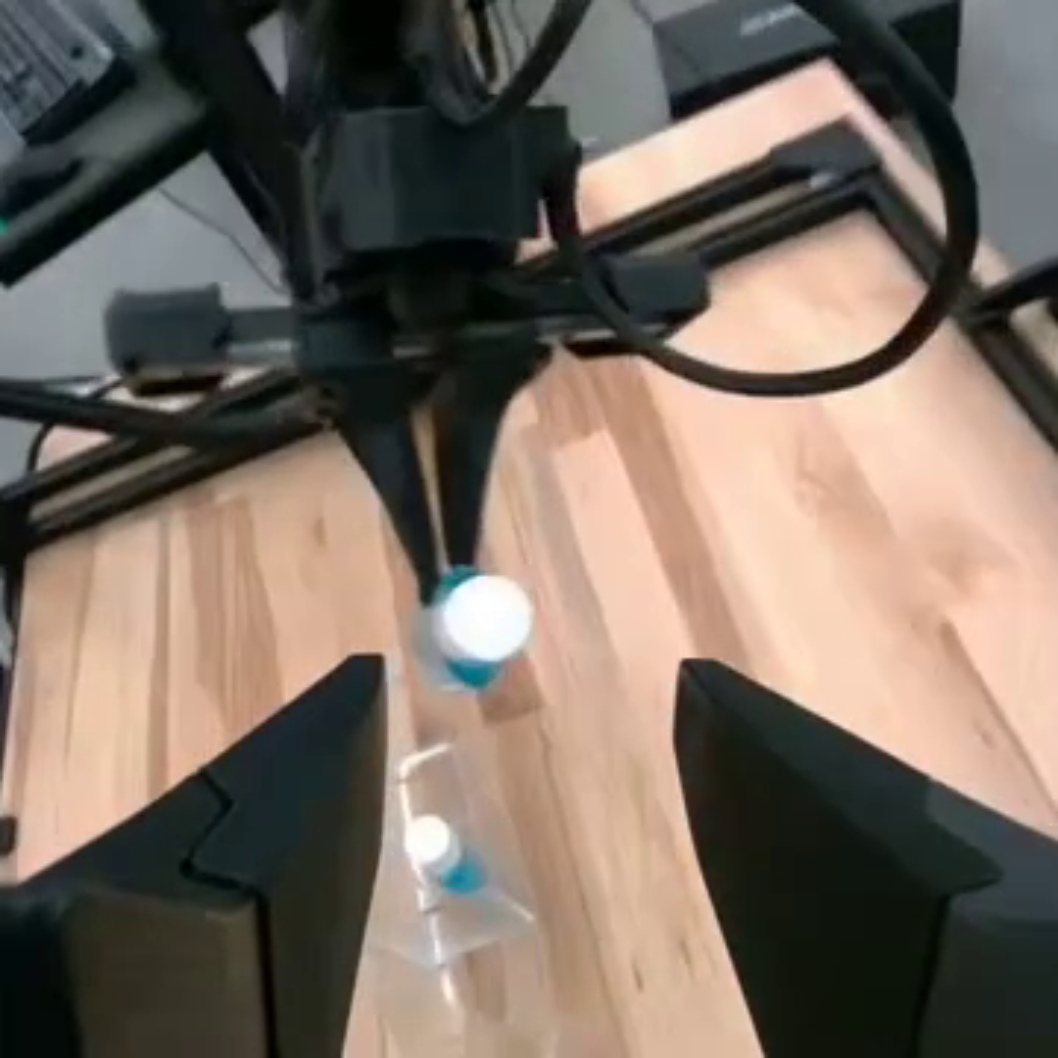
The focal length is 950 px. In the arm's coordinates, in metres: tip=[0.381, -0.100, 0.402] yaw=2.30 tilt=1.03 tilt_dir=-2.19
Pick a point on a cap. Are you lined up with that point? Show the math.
Cap: pixel (483, 615)
Spot straight below the gripper: below the picture
Offset right in the picture ≈ -0.040 m
Offset up in the picture ≈ 0.077 m
Picture right, in the arm's axes = (cos(yaw), sin(yaw)) = (cos(2.30), sin(2.30)) = (-0.666, 0.746)
Picture up, in the arm's axes = (-sin(yaw), cos(yaw)) = (-0.746, -0.666)
Move = offset right × picture right + offset up × picture up = -0.040 × (-0.666, 0.746) + 0.077 × (-0.746, -0.666) = (-0.031, -0.081) m
Goal = tip + move = (0.381, -0.100) + (-0.031, -0.081) = (0.350, -0.181) m
Length of the move = √((-0.031)² + (-0.081)²) = 0.087 m
Lined up (within 0.02 m)? 0.087 ≥ 0.02, so no
